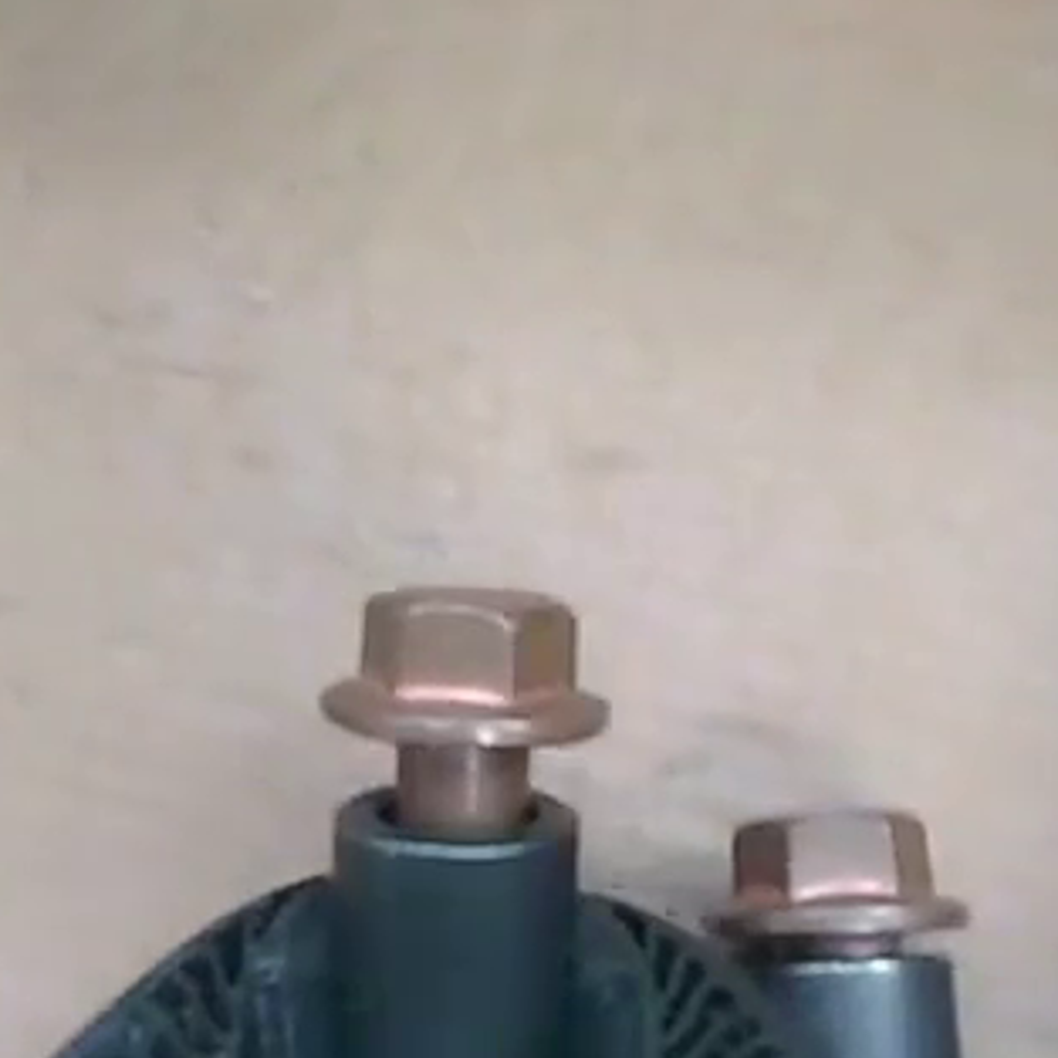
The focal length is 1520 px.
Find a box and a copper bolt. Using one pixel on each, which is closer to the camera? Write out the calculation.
Box: pixel (1029, 305), depth: about 15.8 cm
Copper bolt: pixel (464, 677), depth: about 10.8 cm
Depths: 10.8 < 15.8
Closer to the camera: copper bolt
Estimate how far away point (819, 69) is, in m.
0.168
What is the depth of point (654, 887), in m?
0.148
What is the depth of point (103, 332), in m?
0.174
